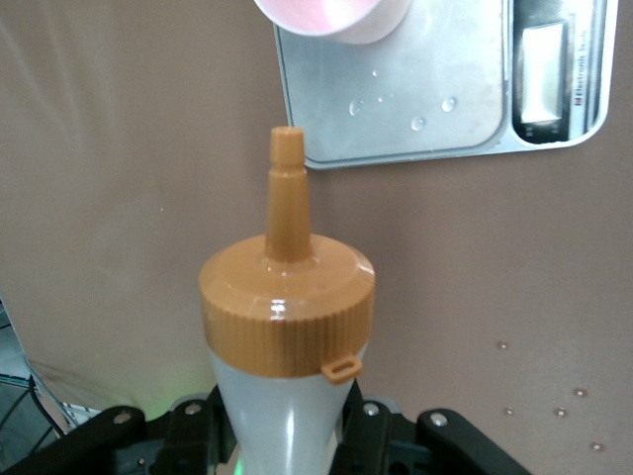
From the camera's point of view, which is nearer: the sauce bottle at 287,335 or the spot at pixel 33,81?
The sauce bottle at 287,335.
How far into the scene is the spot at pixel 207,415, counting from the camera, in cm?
11.3cm.
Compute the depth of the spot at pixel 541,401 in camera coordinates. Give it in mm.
324mm.
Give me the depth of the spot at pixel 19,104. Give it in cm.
40.3cm.
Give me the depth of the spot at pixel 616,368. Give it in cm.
29.4cm.
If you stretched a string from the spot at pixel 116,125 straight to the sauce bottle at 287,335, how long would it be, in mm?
369mm.
